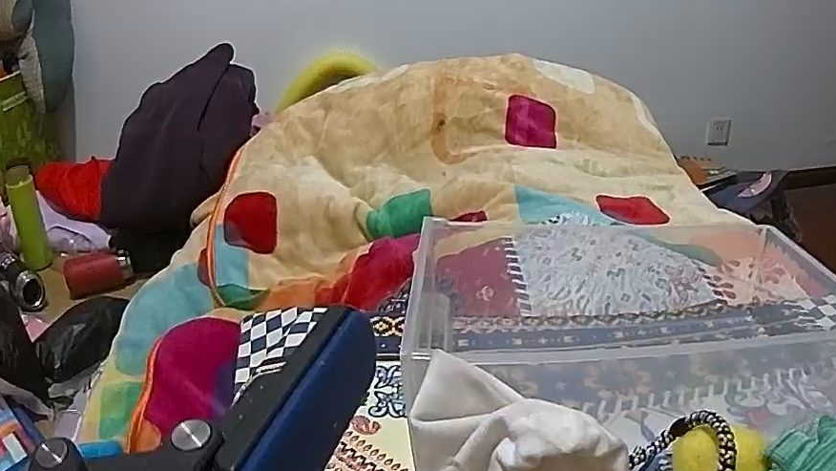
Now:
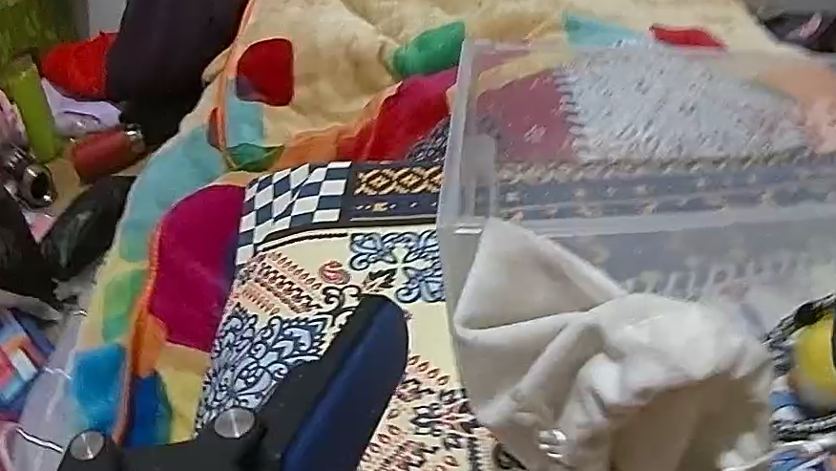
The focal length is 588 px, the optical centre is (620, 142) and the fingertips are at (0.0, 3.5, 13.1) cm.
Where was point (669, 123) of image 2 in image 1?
[598, 285]
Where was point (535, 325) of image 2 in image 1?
[465, 421]
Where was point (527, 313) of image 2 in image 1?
[459, 413]
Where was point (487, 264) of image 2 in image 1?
[433, 379]
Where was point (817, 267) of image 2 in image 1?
[709, 397]
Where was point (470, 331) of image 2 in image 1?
[421, 423]
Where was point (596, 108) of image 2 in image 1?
[537, 273]
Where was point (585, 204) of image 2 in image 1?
[522, 349]
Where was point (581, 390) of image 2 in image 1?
[492, 461]
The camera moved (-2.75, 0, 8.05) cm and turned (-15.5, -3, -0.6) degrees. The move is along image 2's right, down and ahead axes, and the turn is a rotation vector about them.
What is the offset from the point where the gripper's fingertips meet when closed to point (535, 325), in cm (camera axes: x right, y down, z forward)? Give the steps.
Same point in image 1: (465, 421)
Lens distortion: too large to triangulate
Depth ~ 14.7 cm
Right of the camera ~ -2.2 cm
Down from the camera ~ 4.8 cm
From the fingertips = (right, down, depth) - fingertips = (-2.2, 4.8, 14.7) - (0.0, 3.5, 13.1) = (-2.2, 1.3, 1.6) cm
Between the fingers? maybe
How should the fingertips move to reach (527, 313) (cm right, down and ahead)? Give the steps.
Same point in image 1: (459, 413)
Lens distortion: too large to triangulate
Depth ~ 15.7 cm
Right of the camera ~ -2.6 cm
Down from the camera ~ 4.8 cm
From the fingertips = (right, down, depth) - fingertips = (-2.6, 4.8, 15.7) - (0.0, 3.5, 13.1) = (-2.6, 1.3, 2.6) cm
Between the fingers? no
